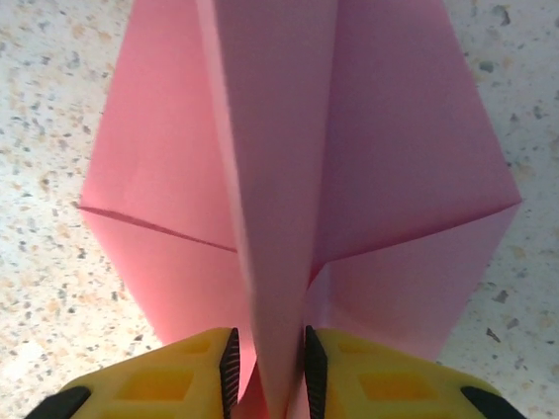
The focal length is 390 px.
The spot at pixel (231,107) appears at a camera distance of 3.8 inches.
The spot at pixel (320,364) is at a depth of 3.0 inches.
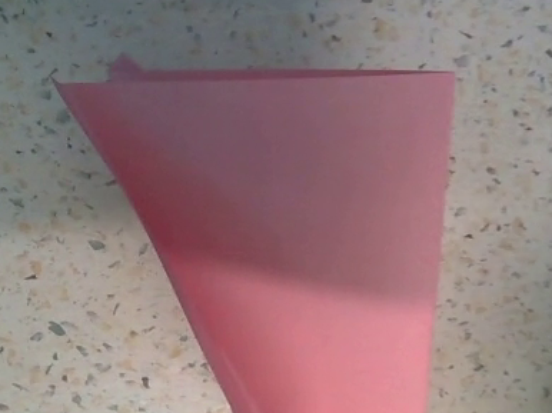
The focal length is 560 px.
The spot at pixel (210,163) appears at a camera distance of 6.1 inches.
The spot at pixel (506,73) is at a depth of 6.6 inches.
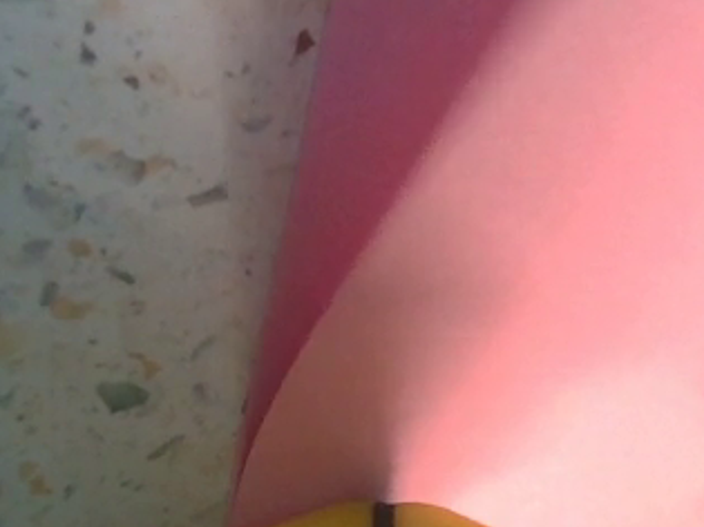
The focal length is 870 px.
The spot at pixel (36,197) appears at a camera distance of 2.4 inches.
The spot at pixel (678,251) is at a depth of 3.8 inches.
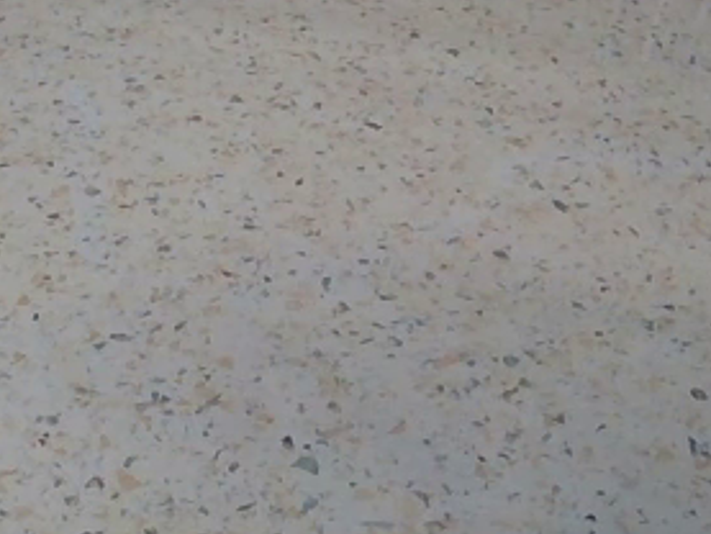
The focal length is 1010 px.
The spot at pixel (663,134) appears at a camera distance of 11.7 inches.
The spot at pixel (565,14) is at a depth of 13.5 inches.
